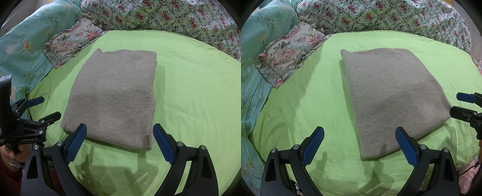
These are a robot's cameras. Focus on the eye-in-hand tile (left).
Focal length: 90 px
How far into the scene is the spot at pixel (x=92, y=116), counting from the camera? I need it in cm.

19.1

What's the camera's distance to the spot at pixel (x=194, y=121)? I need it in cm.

16.0

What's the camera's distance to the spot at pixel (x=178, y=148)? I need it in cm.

6.3

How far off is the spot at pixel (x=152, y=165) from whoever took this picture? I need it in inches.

5.6

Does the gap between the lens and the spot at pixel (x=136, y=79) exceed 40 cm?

No

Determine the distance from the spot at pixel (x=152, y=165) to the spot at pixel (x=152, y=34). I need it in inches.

20.8

